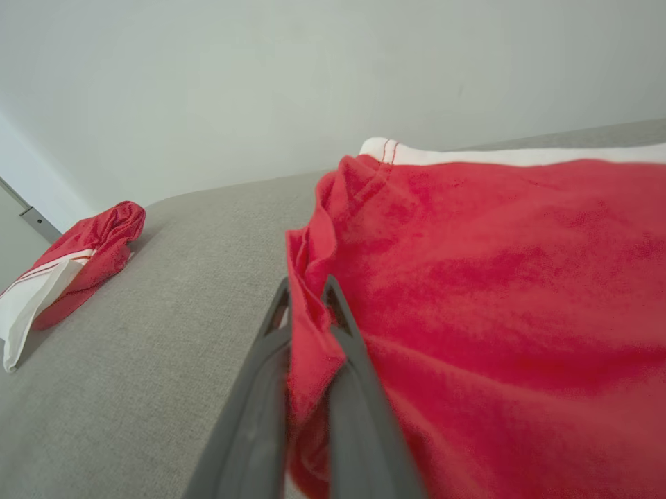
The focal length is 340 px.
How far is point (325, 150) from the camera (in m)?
0.574
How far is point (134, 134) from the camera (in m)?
0.745
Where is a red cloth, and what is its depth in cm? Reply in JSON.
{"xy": [102, 233], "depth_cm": 39.6}
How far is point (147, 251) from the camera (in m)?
0.398
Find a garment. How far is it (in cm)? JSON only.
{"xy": [87, 255], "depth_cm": 38.5}
